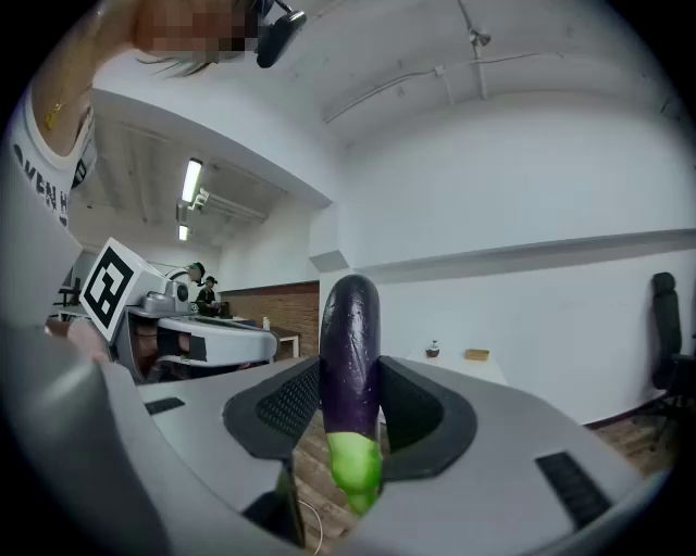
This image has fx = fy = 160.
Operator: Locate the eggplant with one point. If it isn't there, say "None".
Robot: (351, 349)
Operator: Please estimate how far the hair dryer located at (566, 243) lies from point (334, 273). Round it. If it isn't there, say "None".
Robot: None
